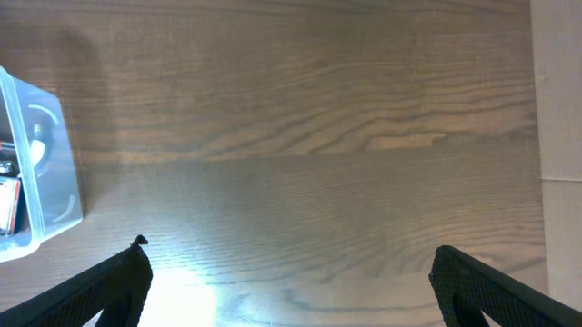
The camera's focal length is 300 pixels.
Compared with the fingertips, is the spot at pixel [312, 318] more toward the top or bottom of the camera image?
bottom

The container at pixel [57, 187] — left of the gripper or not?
yes

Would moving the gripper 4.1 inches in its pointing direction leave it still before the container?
yes

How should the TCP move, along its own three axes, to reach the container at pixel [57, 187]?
10.2 inches to the left / 3.6 inches down / 8.4 inches forward

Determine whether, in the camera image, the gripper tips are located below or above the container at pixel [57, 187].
below

